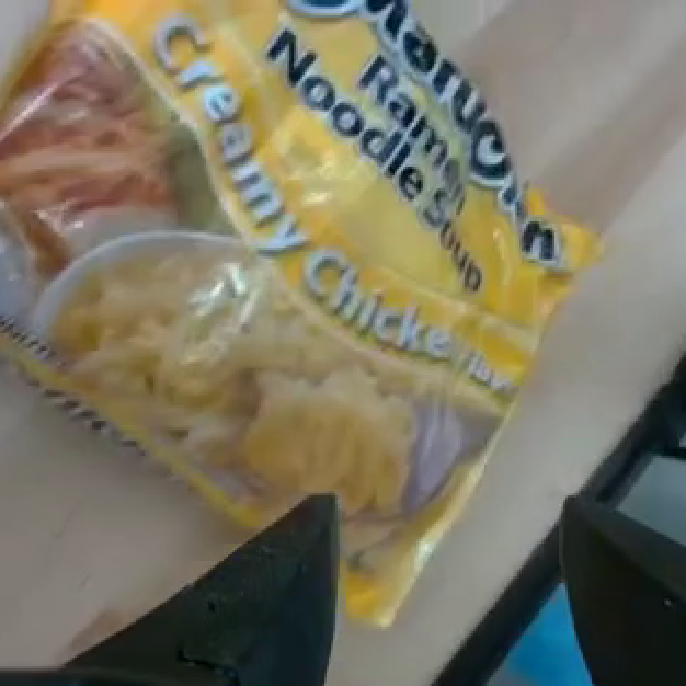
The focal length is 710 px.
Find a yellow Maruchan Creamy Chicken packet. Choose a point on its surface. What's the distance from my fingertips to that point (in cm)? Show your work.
Where the fingertips would meet: at (453, 525), depth ≈ 11.0 cm
Yellow Maruchan Creamy Chicken packet: at (237, 233), depth ≈ 12.8 cm
Ahead = object depth − fingertip depth = 12.8 − 11.0 = 1.8 cm
Right of the fingertips ≈ -3.7 cm
Down from the fingertips ≈ -4.9 cm
Distance = √(ahead² + right² + down²) = √(1.8² + (-3.7)² + (-4.9)²) = 6.4 cm
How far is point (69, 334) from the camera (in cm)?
12.0
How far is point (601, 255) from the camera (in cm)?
23.4
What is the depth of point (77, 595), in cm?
15.7
